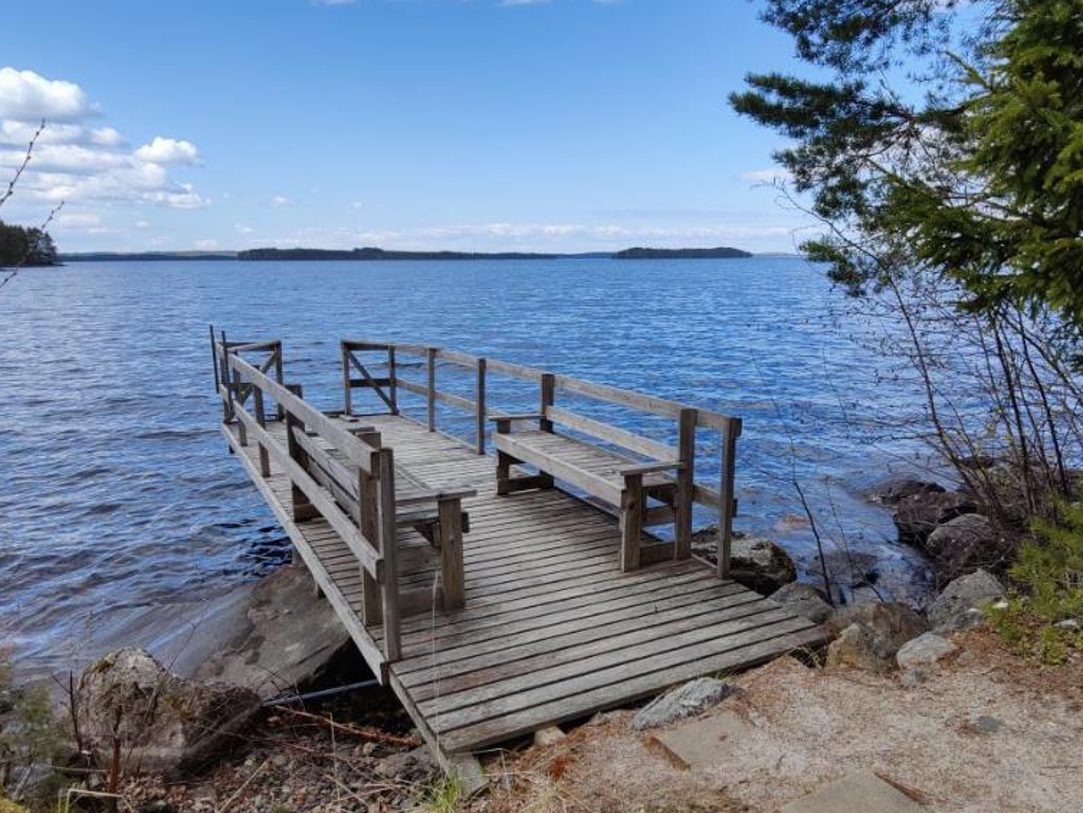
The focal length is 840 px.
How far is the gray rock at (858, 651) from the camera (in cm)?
504.7
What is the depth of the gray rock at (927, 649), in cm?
493.4
